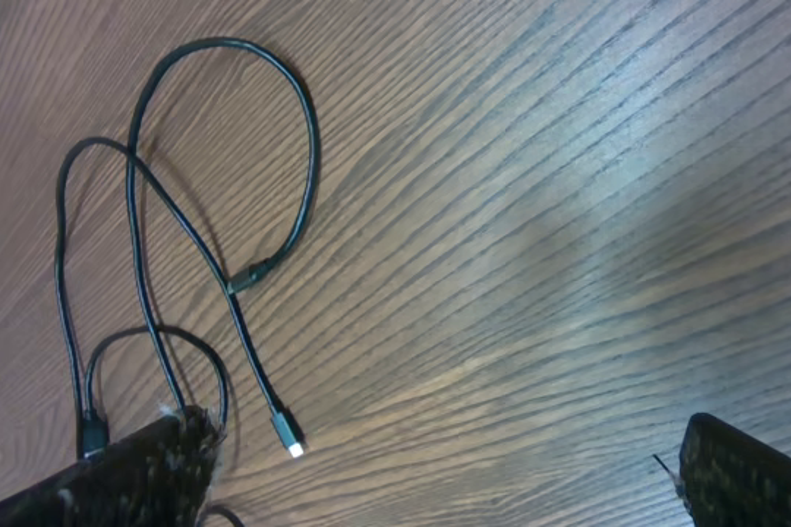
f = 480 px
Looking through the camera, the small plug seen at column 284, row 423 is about 30.2 cm away.
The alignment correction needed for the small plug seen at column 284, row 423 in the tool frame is 10.9 cm left and 14.8 cm down.
